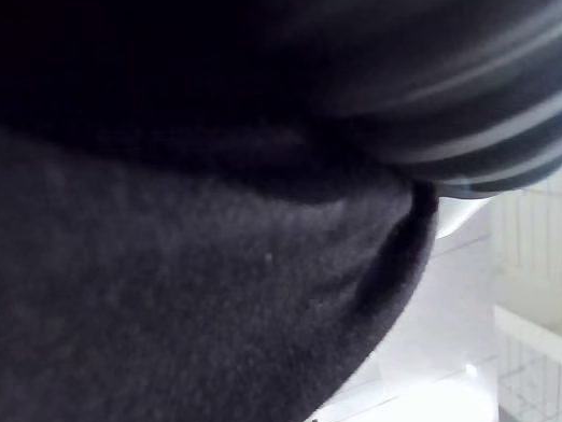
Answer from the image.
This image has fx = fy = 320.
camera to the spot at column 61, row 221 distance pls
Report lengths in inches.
approx. 2.0 inches
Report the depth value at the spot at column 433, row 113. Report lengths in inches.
approx. 2.7 inches
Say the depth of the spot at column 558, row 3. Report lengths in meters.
approx. 0.050 meters
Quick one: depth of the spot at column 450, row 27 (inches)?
approx. 2.1 inches
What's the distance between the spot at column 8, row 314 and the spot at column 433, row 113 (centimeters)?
approx. 8.2 centimeters
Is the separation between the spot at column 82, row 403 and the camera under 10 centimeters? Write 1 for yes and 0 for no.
1
